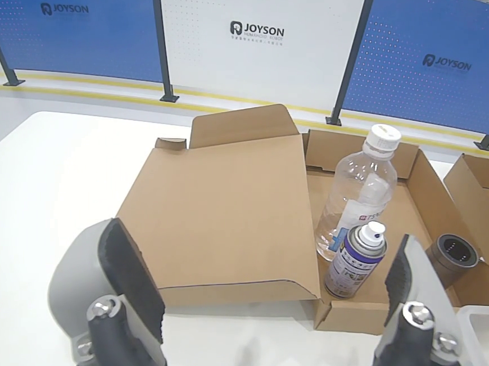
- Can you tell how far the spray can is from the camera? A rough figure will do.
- Approximately 28 cm.
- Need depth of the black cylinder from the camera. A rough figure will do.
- Approximately 32 cm.
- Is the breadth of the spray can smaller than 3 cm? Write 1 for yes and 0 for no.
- 0
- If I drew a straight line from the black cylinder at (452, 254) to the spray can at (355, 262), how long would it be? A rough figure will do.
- Approximately 15 cm.
